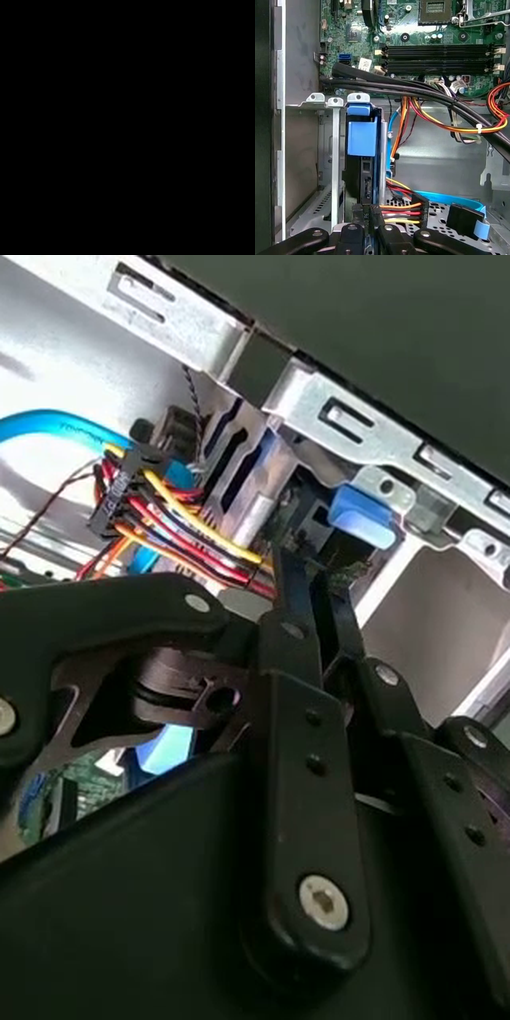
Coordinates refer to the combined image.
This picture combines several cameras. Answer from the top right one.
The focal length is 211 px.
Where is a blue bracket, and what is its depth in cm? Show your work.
Location: (361, 137)
Endpoints: (361, 156), (362, 122)
Apparent size = √((362 - 361)² + (156 - 122)²) = 34 px
Real size ≈ 2.6 cm
Distance from the camera = focal length × real size / apparent size = 211 × 2.6 / 34 = 16.1 cm
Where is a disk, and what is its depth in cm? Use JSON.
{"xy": [361, 176], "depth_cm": 16.9}
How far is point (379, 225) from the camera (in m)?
0.12
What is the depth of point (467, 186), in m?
0.30
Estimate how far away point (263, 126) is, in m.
0.16
